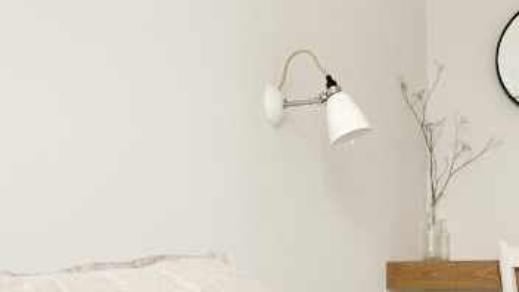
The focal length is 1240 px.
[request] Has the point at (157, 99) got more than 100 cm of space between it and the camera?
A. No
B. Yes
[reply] B.
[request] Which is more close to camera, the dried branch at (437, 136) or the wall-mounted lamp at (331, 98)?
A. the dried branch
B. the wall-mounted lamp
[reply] B.
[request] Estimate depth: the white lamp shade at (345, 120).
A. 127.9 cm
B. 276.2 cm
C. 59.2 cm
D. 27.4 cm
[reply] B.
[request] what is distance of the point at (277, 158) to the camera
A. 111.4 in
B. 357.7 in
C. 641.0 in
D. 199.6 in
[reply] A.
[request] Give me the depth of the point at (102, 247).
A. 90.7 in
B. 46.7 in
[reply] A.
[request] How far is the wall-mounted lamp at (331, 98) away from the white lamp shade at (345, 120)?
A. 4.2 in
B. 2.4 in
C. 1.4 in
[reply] B.
